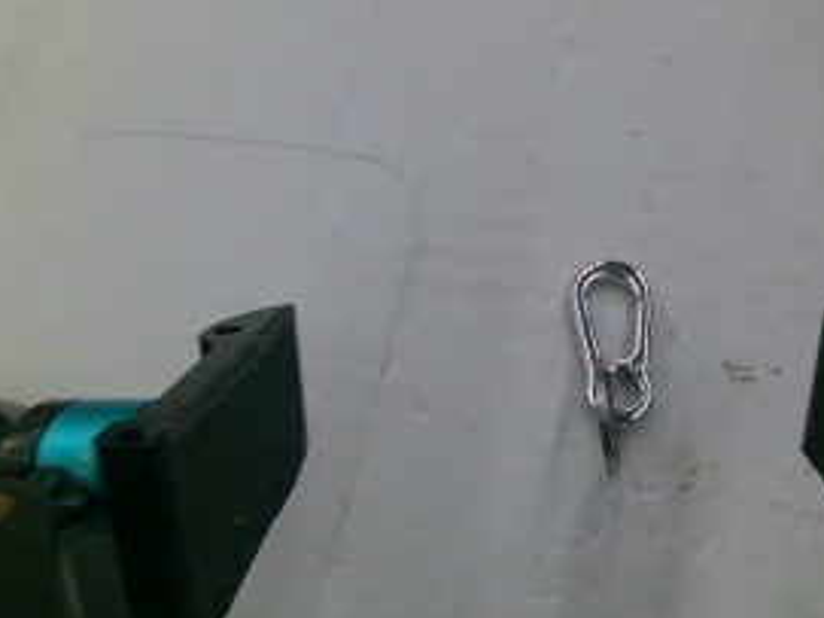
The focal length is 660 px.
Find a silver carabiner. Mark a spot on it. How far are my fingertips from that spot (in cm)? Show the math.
Where the fingertips would meet: pixel (546, 354), depth ≈ 11.4 cm
Silver carabiner: pixel (603, 272), depth ≈ 19.7 cm
Forward = object depth - fingertip depth = 19.7 - 11.4 = 8.3 cm
Right of the fingertips ≈ 2.4 cm
Down from the fingertips ≈ -1.9 cm
Straight-line distance = √(forward² + right² + down²) = √(8.3² + 2.4² + (-1.9)²) = 8.8 cm
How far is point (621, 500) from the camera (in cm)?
17.3
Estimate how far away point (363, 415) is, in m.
0.189
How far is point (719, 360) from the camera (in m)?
0.184
